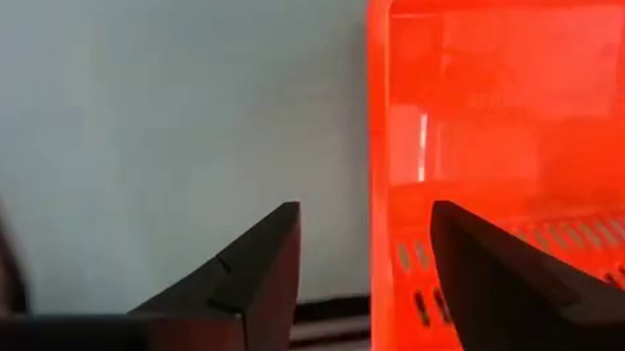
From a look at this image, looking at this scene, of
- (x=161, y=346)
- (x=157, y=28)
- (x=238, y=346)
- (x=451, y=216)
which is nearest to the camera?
(x=161, y=346)

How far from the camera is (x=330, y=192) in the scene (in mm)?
172

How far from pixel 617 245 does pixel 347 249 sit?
0.352ft

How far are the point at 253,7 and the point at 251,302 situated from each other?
11.0 cm

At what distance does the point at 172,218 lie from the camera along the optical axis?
17.6 cm

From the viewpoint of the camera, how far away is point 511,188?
0.172m

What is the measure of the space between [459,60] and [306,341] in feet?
0.443

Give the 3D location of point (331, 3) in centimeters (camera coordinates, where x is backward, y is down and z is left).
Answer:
(-14.3, -5.8, -0.6)

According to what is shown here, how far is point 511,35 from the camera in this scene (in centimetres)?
14.7

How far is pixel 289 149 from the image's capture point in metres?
0.164

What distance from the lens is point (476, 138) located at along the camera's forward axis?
163mm

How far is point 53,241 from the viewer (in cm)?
17.9

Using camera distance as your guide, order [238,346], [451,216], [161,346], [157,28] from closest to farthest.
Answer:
[161,346] < [238,346] < [451,216] < [157,28]

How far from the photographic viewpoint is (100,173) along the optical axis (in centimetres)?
16.7

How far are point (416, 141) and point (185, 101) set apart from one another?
0.086 m

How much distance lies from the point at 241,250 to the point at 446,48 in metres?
0.109

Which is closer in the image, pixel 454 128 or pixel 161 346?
pixel 161 346

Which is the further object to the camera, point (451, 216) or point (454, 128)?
point (454, 128)

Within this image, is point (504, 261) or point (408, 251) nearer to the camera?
point (504, 261)

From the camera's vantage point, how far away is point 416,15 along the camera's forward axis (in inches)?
5.70

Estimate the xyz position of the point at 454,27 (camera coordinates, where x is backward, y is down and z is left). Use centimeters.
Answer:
(-14.6, -5.1, -4.9)

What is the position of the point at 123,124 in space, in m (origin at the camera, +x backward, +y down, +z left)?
(-0.159, -0.019, 0.068)

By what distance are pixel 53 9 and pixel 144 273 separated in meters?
0.105
